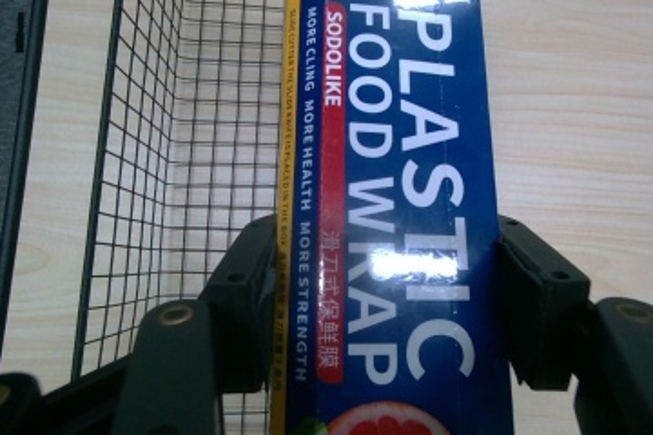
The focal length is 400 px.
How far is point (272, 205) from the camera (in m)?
0.238
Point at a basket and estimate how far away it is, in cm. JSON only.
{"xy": [189, 124], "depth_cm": 24.0}
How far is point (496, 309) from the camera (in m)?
0.085
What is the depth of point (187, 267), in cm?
23.0
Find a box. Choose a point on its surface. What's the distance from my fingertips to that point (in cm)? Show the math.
Where the fingertips would meet: at (376, 243), depth ≈ 11.4 cm
Box: at (392, 367), depth ≈ 8.0 cm
Forward = object depth − fingertip depth = 8.0 − 11.4 = -3.4 cm
Right of the fingertips ≈ 0.1 cm
Down from the fingertips ≈ 2.3 cm
Distance = √(forward² + right² + down²) = √((-3.4)² + 0.1² + 2.3²) = 4.1 cm
